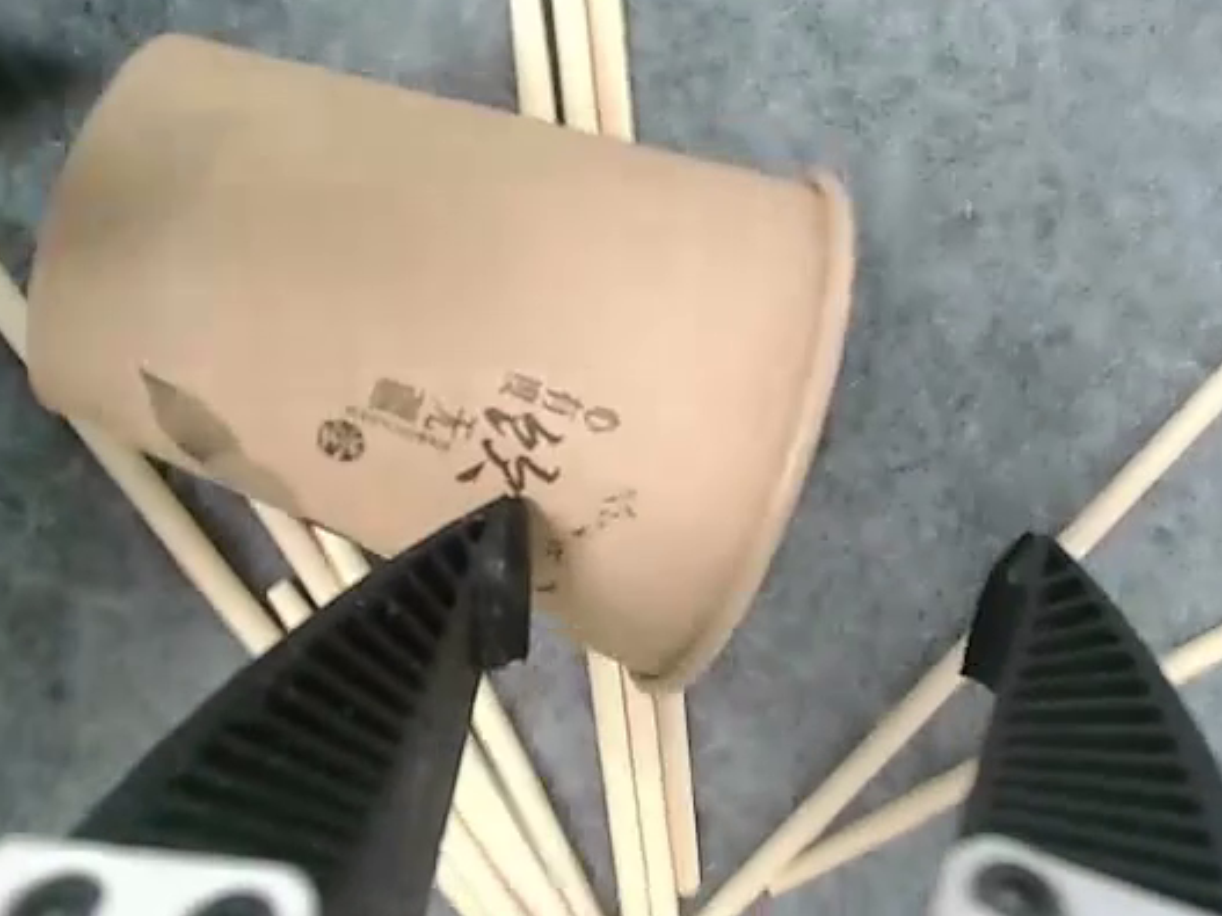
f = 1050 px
(1) To grasp the brown paper cup, what opening width is needed? Give it in m.
Solution: around 0.066 m
(2) Please tell me how long the brown paper cup is. Give it in m.
Solution: around 0.111 m
